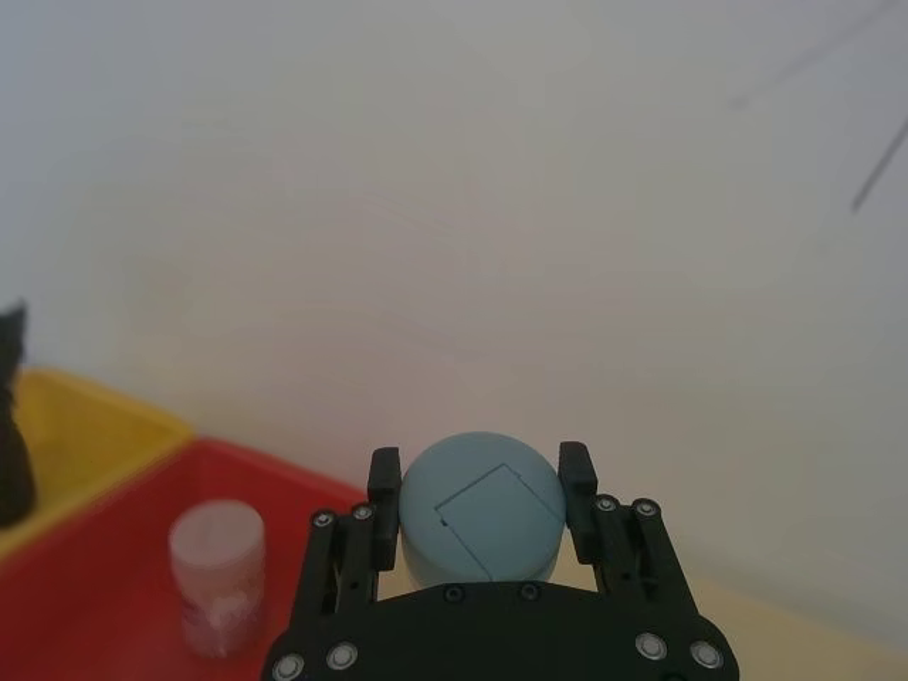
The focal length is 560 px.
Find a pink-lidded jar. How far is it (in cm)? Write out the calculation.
Pixel: (219, 535)
Opposite edges: (176, 581), (262, 575)
Apparent size = √((262 − 176)² + (581 − 575)²) = 86 px
True size ≈ 4.6 cm
Distance from the camera = focal length × true size ÷ apparent size = 560 × 4.6 ÷ 86 = 30.0 cm
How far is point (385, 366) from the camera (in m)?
0.436
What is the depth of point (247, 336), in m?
0.482
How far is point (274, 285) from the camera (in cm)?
45.5
